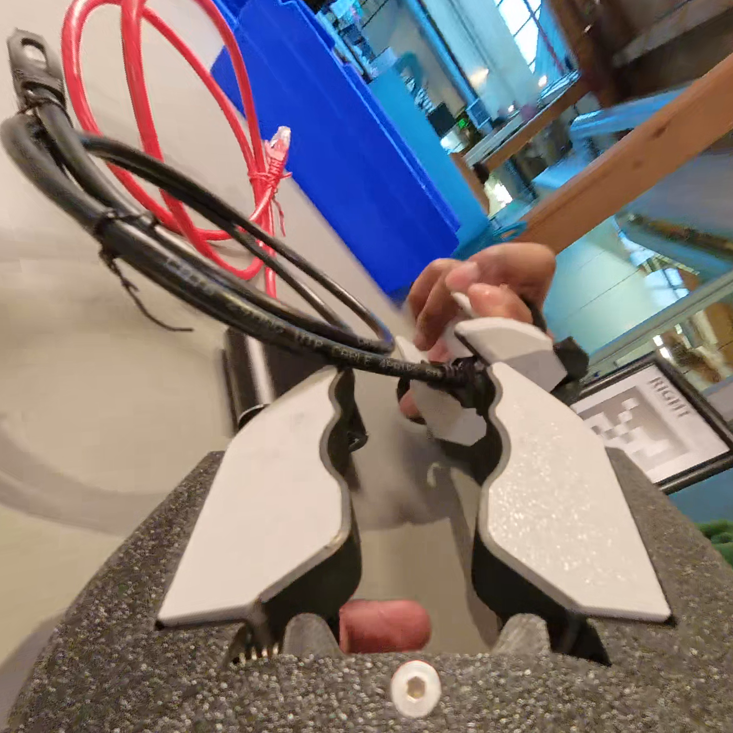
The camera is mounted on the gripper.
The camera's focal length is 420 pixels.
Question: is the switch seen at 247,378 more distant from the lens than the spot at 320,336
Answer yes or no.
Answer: Yes

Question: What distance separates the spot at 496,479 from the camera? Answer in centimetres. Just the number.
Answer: 7.9

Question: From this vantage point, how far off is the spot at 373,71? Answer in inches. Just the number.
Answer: 204.2

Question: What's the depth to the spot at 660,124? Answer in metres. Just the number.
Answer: 1.438

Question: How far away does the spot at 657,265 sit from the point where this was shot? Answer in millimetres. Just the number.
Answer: 3901

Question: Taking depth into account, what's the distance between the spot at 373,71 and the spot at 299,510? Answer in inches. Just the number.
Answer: 241.0

